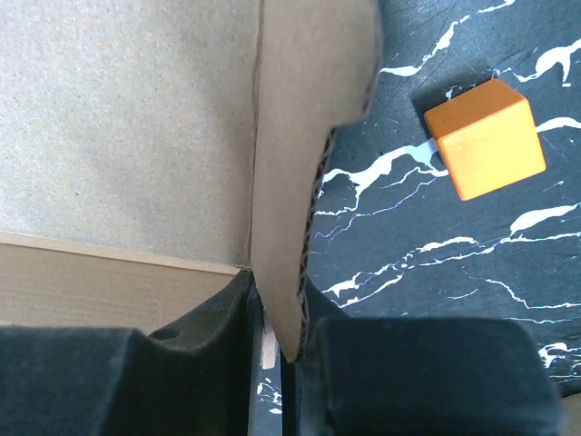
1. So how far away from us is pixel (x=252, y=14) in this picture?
5 in.
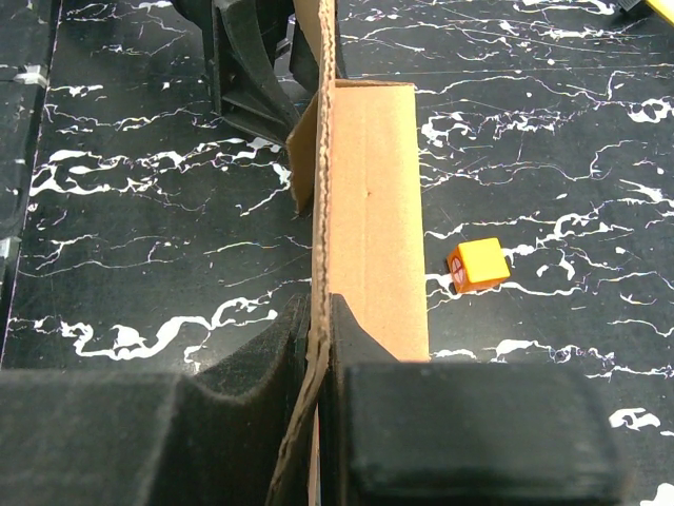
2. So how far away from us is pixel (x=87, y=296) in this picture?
11 in.
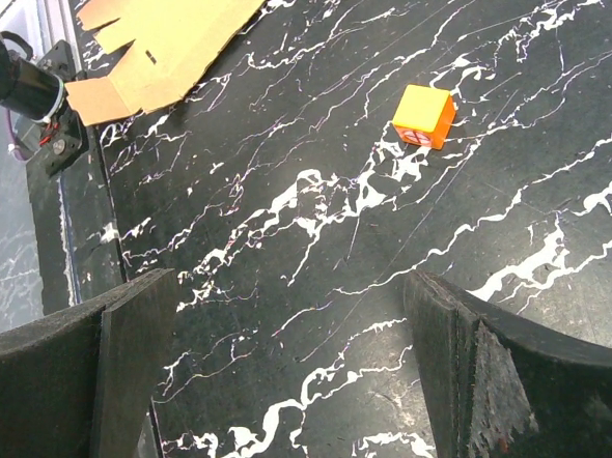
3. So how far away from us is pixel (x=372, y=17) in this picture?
13 in.
